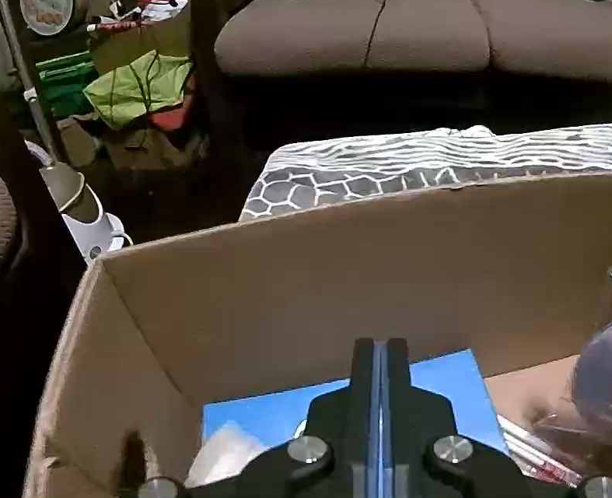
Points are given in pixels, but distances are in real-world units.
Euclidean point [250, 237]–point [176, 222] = 1.048 metres.
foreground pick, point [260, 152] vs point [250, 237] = Point [250, 237].
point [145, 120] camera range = 1.230 metres.
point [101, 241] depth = 1.072 metres.
